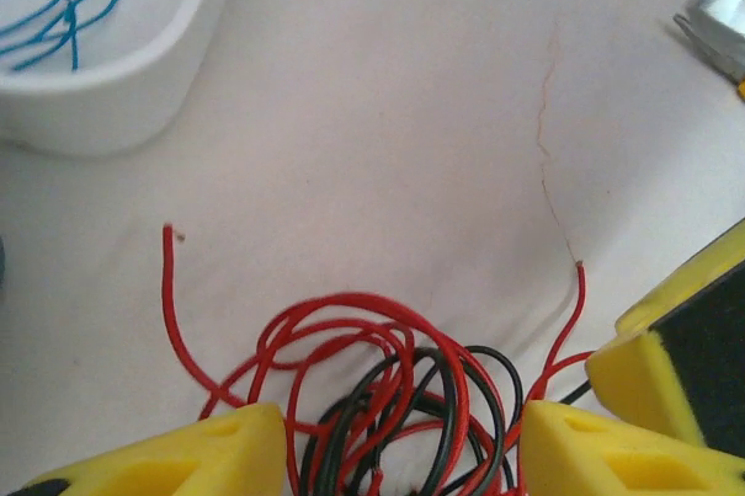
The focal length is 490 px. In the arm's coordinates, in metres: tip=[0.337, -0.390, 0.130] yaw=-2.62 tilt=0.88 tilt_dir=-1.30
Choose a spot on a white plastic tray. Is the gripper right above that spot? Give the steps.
White plastic tray: pixel (140, 57)
Spot straight below the gripper: (330, 437)
Gap right in the image ≈ -0.072 m
Gap up in the image ≈ 0.111 m
Image right, in the arm's axes = (cos(yaw), sin(yaw)) = (cos(-2.62), sin(-2.62)) = (-0.867, -0.498)
Image up, in the arm's axes = (-sin(yaw), cos(yaw)) = (0.498, -0.867)
Move = gap right × image right + gap up × image up = -0.072 × (-0.867, -0.498) + 0.111 × (0.498, -0.867) = (0.118, -0.060) m
New position = tip + move = (0.337, -0.390) + (0.118, -0.060) = (0.455, -0.450) m
Length of the move = √(0.118² + (-0.060)²) = 0.132 m
Lined up (within 0.02 m)? 0.132 ≥ 0.02, so no
